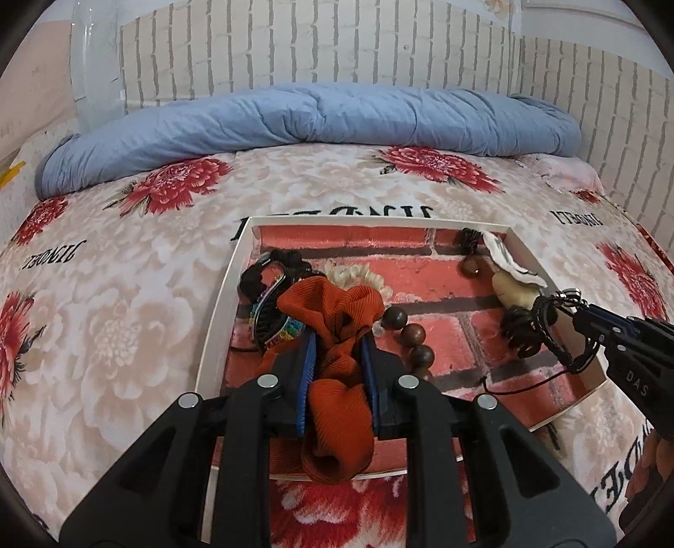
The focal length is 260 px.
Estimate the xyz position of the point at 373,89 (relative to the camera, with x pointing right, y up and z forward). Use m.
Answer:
(0.106, 0.523, 0.625)

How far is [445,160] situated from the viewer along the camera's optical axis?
558mm

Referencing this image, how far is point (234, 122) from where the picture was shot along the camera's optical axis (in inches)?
20.19

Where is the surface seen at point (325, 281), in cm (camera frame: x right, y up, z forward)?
(-0.6, -0.6, 12.4)

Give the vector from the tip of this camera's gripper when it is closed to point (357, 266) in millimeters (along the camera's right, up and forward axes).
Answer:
(17, 36, 84)

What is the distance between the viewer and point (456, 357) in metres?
0.188

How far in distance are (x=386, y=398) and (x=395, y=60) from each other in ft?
3.779

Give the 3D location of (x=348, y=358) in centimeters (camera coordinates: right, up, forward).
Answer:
(0.4, -3.6, 9.9)

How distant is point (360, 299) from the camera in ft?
0.387

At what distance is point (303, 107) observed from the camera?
21.10 inches

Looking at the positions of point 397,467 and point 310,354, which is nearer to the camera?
point 310,354

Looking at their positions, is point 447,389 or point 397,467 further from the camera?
point 447,389

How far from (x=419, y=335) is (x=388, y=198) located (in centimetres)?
25.0

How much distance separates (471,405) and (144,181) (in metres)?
0.679

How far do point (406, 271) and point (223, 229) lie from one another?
9.00 inches

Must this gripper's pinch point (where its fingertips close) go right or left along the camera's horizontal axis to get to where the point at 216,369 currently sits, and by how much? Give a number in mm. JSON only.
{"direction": "left", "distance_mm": 83}

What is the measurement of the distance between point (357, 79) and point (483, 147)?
0.569 meters

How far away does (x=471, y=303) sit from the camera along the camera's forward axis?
0.232 meters

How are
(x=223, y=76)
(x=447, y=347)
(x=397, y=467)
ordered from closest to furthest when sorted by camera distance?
(x=397, y=467)
(x=447, y=347)
(x=223, y=76)

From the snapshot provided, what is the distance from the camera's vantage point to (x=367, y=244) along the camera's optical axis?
0.955 ft

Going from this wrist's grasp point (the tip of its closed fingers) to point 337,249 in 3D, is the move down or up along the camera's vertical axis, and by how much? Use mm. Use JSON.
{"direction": "up", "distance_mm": 55}

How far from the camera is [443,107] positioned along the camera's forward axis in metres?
0.597

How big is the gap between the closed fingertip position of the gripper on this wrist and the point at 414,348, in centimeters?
7.7

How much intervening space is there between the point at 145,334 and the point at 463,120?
2.673ft

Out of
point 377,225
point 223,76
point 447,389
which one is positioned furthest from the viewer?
point 223,76

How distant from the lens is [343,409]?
0.245 feet

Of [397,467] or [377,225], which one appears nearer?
[397,467]
